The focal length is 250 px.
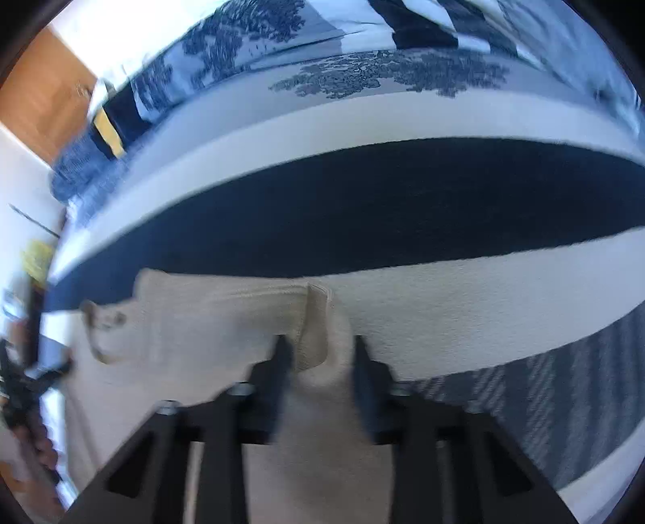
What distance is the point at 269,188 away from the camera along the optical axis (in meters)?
0.177

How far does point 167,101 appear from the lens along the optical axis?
1.100 ft

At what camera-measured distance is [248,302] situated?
0.462ft

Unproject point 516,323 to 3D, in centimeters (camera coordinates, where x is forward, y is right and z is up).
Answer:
(10.0, 10.6, -2.4)

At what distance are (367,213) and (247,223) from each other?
0.085m

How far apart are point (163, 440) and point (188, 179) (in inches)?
9.78

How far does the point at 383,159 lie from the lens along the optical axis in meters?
0.157

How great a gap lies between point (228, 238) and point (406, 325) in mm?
135

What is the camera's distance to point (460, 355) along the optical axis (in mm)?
105

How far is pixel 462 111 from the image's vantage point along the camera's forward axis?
15.4cm

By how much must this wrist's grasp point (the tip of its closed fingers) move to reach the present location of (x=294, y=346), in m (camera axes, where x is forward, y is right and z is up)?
(-0.001, -0.014, 0.000)

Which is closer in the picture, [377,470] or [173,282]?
[377,470]

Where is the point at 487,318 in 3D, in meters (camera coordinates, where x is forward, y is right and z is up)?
(0.106, 0.088, -0.021)

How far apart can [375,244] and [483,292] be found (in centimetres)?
6.8

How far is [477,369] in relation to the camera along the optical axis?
0.328 ft

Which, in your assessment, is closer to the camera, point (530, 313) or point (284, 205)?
point (530, 313)

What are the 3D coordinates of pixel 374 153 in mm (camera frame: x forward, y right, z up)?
(161, 41, 91)

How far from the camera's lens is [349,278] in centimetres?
13.6

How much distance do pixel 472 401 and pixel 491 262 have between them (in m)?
0.076

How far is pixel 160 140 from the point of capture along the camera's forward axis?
1.023ft

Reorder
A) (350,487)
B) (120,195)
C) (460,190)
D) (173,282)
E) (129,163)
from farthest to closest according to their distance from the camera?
(129,163) → (120,195) → (173,282) → (460,190) → (350,487)

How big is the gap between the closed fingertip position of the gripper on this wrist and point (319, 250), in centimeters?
5.6

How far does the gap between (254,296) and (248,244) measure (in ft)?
0.143

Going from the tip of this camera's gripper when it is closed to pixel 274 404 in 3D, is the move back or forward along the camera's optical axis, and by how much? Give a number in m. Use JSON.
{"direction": "back", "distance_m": 0.053}

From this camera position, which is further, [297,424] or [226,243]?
[226,243]

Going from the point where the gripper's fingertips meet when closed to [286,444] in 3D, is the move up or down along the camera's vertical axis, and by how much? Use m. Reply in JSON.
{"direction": "down", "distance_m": 0.055}

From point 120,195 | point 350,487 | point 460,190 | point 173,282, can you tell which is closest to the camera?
point 350,487
